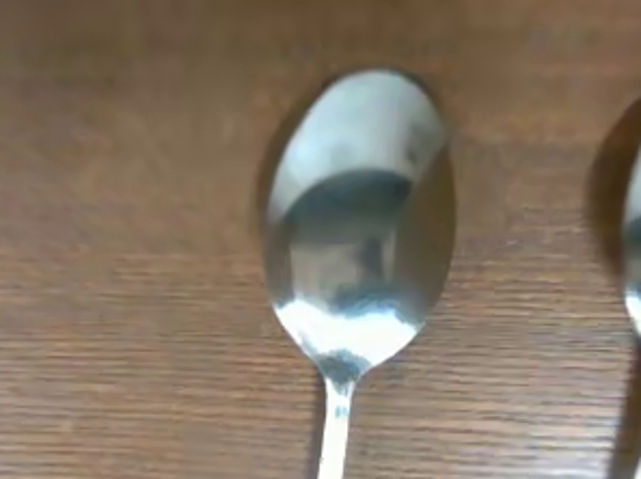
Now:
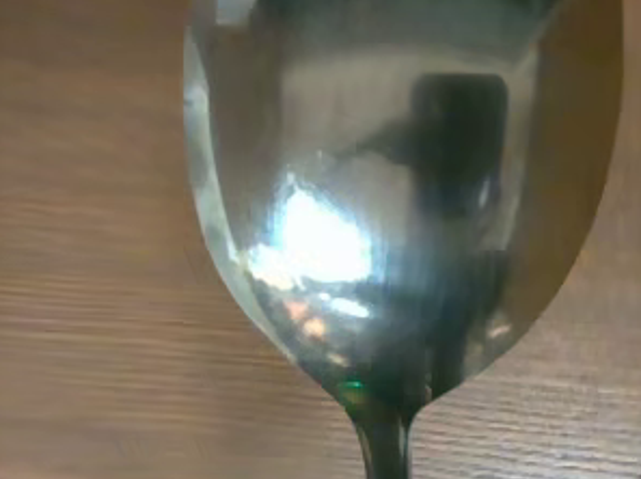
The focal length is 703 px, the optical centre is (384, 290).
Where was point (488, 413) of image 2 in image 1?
[405, 462]
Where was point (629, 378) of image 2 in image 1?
[568, 417]
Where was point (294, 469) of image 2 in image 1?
out of view
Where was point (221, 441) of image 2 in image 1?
out of view
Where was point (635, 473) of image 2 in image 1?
out of view
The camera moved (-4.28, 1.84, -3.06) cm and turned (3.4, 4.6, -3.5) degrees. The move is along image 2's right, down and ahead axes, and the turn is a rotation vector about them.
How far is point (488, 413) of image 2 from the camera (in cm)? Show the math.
In image 1: (405, 462)
Lens distortion: small
Corrected for the turn = (405, 462) rotated by (-3.4, -4.6, 3.5) degrees = (336, 506)
Shift in x = 336 - 488 = -152 px
Pixels from centre = 336 - 384 = -48 px
Depth = (focal length * move right - pixels from centre * move ahead) / shift = (703 * (-4.28) - (-48) * (-3.06)) / (-152) = (-3008.84 - 146.88) / (-152) = -3155.72 / (-152) = 20.8 cm
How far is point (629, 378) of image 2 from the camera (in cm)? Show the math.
In image 1: (568, 417)
Lens distortion: small
Corrected for the turn = (568, 417) rotated by (-3.4, -4.6, 3.5) degrees = (502, 467)
Shift in x = 502 - 629 = -127 px
Pixels from centre = 502 - 384 = 118 px
Depth = (focal length * move right - pixels from centre * move ahead) / shift = (703 * (-4.28) - 118 * (-3.06)) / (-127) = (-3008.84 - (-361.08)) / (-127) = -2647.76 / (-127) = 20.8 cm
